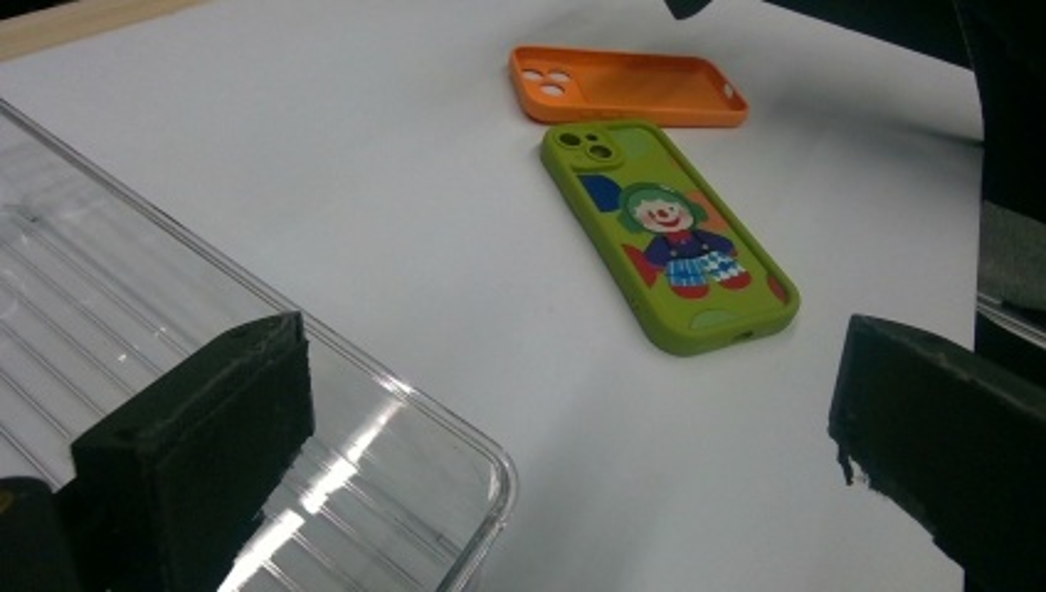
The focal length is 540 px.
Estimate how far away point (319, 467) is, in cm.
17.6
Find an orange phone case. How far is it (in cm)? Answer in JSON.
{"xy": [630, 85], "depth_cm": 36.3}
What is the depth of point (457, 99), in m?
0.32
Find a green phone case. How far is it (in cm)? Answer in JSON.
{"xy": [672, 233], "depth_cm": 25.8}
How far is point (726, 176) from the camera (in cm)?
31.5
